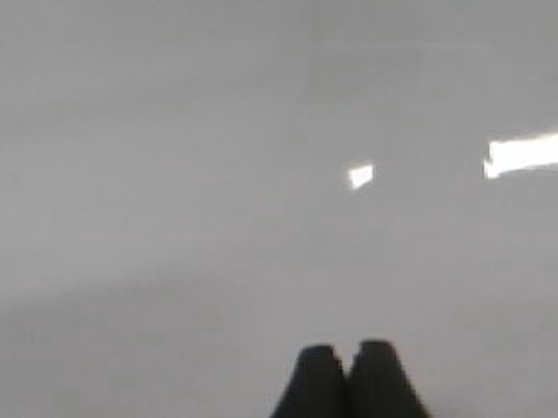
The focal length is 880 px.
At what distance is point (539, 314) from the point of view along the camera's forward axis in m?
0.177

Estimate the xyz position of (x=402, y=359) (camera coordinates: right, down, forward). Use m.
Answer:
(0.026, 0.031, 0.184)

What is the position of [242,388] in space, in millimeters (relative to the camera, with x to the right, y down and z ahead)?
(-8, 38, 191)

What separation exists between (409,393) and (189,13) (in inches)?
4.28

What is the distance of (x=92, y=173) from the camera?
0.191 meters

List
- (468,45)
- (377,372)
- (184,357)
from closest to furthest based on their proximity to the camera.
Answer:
(377,372) → (468,45) → (184,357)

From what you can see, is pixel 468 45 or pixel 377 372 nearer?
pixel 377 372

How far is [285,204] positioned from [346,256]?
17 millimetres

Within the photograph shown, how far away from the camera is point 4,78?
19.1cm

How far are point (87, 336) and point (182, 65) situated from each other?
62 millimetres

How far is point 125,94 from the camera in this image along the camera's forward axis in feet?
0.613

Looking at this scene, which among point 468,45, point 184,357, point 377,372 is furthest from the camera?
point 184,357

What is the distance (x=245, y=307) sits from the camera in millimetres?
189

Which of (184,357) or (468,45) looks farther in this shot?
(184,357)

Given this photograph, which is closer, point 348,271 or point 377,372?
point 377,372

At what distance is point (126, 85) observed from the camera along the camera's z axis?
187 mm

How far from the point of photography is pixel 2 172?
0.637ft

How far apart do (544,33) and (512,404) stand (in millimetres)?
76

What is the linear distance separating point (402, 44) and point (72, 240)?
8.1 centimetres

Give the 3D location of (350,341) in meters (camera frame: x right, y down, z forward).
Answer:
(0.015, 0.028, 0.186)

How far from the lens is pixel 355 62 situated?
17.7 cm

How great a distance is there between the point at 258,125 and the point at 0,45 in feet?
0.188

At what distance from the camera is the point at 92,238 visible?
0.193 meters
